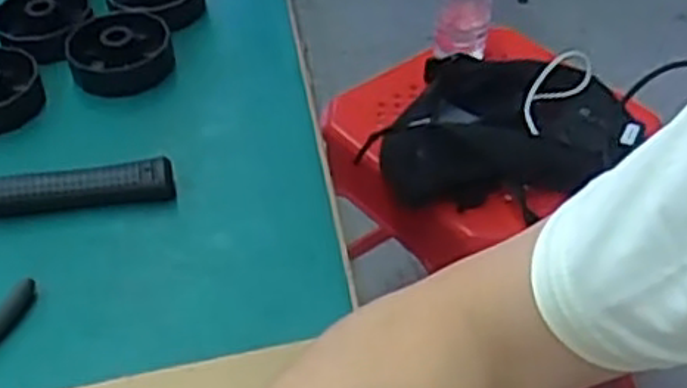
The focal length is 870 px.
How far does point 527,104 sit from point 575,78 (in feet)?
0.182

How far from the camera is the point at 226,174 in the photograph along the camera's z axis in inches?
20.46

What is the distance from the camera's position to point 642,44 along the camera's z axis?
5.770 ft

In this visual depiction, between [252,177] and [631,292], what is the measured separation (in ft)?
0.877

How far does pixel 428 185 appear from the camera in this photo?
79.8 cm

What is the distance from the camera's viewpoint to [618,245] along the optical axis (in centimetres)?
30.9

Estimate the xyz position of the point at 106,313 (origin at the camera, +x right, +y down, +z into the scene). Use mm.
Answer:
(-122, 61, 438)

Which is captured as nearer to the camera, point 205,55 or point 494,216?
point 205,55

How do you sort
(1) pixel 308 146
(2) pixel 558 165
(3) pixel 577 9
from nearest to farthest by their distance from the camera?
(1) pixel 308 146 < (2) pixel 558 165 < (3) pixel 577 9

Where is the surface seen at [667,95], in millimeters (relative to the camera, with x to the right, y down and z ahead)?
(287, -85, 825)

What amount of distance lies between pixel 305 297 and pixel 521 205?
0.431m

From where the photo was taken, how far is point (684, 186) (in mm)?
291

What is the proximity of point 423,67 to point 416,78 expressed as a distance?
1.5cm

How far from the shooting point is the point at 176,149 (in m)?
0.523

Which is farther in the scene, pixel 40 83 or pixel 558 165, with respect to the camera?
pixel 558 165

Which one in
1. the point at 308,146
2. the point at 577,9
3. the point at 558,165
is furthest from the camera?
the point at 577,9

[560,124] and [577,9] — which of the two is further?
[577,9]

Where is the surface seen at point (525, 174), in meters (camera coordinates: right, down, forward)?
(0.164, -0.015, 0.820)

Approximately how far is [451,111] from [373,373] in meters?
0.529

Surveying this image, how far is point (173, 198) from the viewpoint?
0.495 meters

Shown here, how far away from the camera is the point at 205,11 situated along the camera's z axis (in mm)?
621

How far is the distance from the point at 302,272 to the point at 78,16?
0.875 feet

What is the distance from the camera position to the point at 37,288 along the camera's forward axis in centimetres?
44.9
